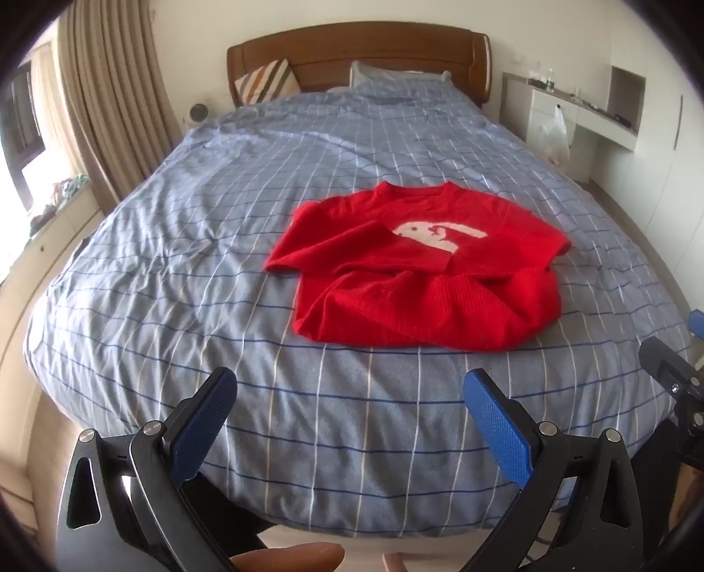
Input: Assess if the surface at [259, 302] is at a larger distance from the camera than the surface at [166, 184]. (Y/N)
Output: N
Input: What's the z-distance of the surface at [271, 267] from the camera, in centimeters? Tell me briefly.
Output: Approximately 35.3 cm.
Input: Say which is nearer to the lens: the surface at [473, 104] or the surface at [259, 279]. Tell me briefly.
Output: Looks like the surface at [259, 279].
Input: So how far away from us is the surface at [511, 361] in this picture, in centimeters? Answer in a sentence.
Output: That's 24.3 cm.
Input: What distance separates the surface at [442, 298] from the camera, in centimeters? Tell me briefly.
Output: 26.6 cm from the camera.
